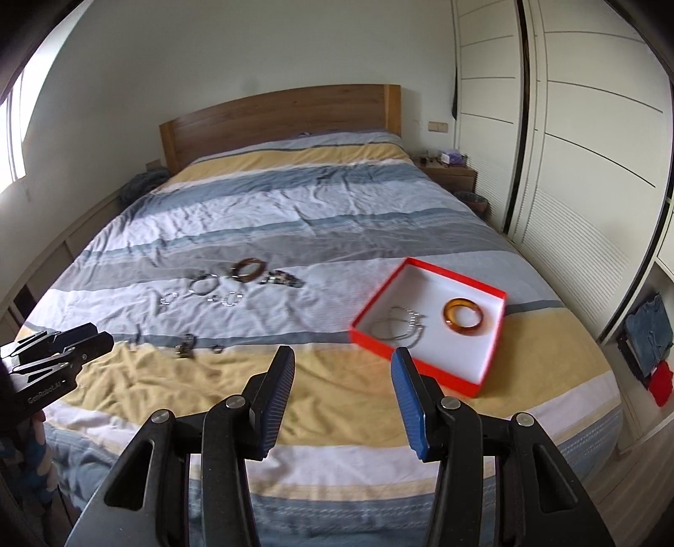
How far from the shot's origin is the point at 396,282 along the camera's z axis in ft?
1.544

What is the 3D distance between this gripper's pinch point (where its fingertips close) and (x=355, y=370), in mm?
239

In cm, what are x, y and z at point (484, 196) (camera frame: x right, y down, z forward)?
(97.6, -62.4, 152.4)

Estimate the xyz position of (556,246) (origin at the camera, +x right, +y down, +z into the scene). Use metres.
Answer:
(1.045, -0.196, 0.942)

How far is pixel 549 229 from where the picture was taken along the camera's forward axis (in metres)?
0.975

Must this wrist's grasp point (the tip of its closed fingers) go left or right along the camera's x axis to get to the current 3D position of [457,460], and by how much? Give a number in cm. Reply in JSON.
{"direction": "right", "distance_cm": 2.8}

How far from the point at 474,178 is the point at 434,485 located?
1.878 m

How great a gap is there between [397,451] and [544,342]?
1.035ft

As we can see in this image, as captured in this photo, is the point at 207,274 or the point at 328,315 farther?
the point at 207,274

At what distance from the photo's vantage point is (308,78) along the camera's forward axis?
4.528 feet

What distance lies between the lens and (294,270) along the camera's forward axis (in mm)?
533

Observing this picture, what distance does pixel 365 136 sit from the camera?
56.83 inches

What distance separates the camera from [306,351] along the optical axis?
379 millimetres

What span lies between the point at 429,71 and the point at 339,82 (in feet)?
2.320

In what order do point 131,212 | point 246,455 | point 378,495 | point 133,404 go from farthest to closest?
point 131,212, point 133,404, point 378,495, point 246,455

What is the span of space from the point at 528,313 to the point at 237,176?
137.8 centimetres

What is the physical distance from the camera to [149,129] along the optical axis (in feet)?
4.476

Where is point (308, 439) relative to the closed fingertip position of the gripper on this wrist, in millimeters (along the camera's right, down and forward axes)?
(-42, 149, 145)

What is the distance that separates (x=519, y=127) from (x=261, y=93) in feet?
5.523

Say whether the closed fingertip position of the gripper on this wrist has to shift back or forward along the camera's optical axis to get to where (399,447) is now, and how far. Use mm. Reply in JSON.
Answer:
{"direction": "forward", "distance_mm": 129}

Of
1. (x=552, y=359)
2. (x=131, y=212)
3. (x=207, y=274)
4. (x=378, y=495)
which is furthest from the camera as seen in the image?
(x=131, y=212)

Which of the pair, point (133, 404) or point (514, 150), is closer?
point (133, 404)

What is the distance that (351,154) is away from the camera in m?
1.348

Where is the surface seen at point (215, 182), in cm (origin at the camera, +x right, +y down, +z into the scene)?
(-68.6, -55.8, 119.4)

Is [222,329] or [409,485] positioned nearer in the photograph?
[409,485]

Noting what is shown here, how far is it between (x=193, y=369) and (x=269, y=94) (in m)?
1.827

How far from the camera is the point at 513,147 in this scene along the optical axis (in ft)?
3.589
